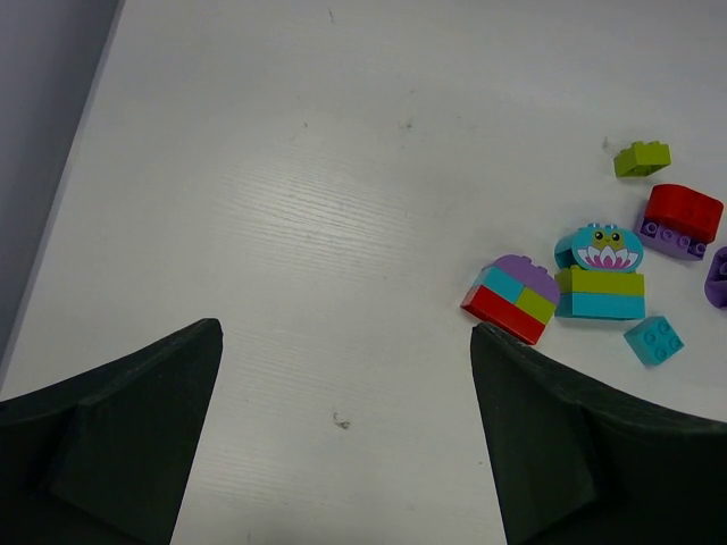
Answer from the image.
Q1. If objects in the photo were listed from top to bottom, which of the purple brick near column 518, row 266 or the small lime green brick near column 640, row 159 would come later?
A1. The purple brick.

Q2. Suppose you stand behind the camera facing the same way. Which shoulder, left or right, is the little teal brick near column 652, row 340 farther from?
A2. Left.

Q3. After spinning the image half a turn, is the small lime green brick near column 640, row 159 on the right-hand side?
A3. No.

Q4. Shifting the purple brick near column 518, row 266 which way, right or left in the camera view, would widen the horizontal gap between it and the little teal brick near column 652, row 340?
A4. Left.

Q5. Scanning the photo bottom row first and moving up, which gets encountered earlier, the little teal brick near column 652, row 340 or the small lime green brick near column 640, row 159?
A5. The little teal brick.

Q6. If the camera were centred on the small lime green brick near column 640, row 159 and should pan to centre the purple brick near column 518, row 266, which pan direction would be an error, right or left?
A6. Right.

